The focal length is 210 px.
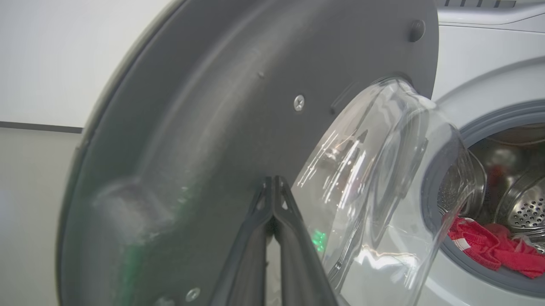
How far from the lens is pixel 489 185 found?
59.5 centimetres

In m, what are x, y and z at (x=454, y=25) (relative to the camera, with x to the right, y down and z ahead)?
(0.287, -0.221, 0.310)

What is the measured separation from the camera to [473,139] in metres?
0.341

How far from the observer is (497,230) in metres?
0.448

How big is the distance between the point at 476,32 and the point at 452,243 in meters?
0.381

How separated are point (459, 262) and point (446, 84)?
349 mm

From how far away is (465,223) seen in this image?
0.445 meters

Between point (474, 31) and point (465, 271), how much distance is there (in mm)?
436

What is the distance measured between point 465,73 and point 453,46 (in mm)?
48

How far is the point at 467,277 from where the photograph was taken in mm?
395

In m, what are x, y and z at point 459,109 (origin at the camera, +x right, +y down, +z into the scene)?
(0.320, -0.095, 0.346)

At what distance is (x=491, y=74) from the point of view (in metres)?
0.304

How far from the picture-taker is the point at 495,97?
311mm

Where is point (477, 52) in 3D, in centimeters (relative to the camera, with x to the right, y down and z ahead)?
(31.4, -17.3, 30.2)

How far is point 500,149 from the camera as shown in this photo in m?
0.561

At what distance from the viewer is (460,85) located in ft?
1.065
